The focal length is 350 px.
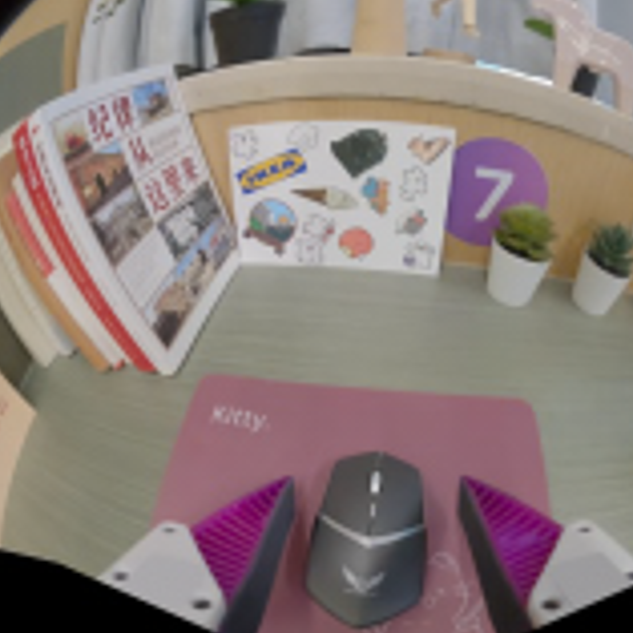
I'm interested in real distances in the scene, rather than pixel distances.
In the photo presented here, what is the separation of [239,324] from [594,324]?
1.164ft

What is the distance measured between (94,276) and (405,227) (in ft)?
0.90

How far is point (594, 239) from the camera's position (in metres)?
0.27

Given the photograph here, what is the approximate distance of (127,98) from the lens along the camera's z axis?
8.35 inches

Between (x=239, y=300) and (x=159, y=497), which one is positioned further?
(x=239, y=300)

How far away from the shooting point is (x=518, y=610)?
0.171ft

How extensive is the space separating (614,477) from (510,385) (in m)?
0.12

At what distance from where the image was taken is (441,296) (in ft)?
1.06

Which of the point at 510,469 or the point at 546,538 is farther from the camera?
the point at 510,469

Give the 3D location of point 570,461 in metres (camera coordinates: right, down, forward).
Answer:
(0.178, 0.102, 0.187)

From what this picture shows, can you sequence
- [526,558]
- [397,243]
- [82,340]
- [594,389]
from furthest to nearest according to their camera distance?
[397,243]
[82,340]
[594,389]
[526,558]

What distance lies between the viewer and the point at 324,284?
0.35m

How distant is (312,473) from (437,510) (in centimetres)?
8.2

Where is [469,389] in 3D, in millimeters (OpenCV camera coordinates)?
(115, 54, 245)

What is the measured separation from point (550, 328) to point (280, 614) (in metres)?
0.33

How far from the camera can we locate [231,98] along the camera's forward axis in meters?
0.28

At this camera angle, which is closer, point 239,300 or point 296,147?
point 296,147

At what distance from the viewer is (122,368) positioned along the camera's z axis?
0.956ft

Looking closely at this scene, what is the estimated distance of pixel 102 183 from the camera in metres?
0.21

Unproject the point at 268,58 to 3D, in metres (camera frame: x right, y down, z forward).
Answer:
(-0.066, -0.283, 0.305)

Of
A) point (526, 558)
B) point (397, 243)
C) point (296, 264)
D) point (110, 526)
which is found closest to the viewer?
point (526, 558)

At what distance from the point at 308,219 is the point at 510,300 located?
8.39 inches

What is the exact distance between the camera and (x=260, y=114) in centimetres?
29.0
